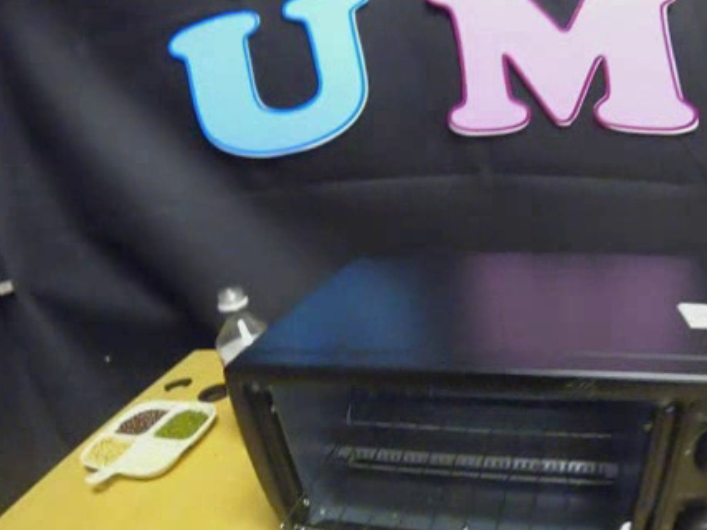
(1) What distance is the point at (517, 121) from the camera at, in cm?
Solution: 71.4 centimetres
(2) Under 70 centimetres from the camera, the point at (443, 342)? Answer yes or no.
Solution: yes
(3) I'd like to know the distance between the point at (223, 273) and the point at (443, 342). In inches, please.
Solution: 25.2 inches
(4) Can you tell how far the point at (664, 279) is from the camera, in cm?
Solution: 36.1 centimetres
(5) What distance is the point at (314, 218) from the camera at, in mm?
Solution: 834 millimetres
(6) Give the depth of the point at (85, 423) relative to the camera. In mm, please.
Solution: 944 millimetres
